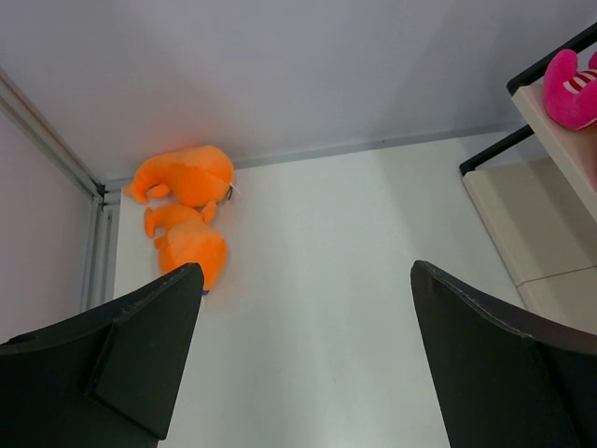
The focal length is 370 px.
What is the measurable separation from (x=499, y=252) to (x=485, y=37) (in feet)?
1.219

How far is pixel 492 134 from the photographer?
79.0cm

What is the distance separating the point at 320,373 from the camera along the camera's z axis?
56.2 cm

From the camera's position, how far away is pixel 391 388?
549 mm

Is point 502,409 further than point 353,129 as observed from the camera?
No

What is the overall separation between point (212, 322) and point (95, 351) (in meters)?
0.555

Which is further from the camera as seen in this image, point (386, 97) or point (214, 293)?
point (386, 97)

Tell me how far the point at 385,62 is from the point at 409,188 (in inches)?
9.48

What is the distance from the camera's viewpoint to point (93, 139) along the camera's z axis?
2.157ft

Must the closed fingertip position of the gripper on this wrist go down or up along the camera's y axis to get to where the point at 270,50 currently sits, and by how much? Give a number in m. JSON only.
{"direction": "up", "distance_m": 0.290}

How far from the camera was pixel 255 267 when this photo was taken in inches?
25.56

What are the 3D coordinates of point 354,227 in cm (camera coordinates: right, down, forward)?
(9.5, 0.5, 68.5)

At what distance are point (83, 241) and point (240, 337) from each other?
374mm

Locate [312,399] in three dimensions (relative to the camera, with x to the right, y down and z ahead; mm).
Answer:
(13, 263, 544)

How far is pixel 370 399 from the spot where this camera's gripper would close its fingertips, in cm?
47.2

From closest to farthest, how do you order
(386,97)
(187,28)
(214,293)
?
(187,28) → (214,293) → (386,97)

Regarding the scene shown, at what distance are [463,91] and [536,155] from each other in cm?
20.0

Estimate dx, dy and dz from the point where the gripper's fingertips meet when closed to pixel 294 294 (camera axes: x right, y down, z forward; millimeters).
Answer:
(-16, 100, 475)

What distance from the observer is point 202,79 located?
0.590m

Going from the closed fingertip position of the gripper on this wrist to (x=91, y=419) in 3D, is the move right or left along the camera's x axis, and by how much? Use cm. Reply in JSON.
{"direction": "left", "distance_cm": 4.5}

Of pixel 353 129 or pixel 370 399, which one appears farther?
pixel 353 129

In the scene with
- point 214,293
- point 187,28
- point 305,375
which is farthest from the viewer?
point 214,293

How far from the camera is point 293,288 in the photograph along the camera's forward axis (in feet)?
2.064

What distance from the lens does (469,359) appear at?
96 millimetres

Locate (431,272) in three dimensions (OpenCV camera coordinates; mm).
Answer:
(44, 17, 126)

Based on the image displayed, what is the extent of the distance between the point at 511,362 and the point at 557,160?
20.20 inches

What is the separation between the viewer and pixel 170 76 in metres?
0.573
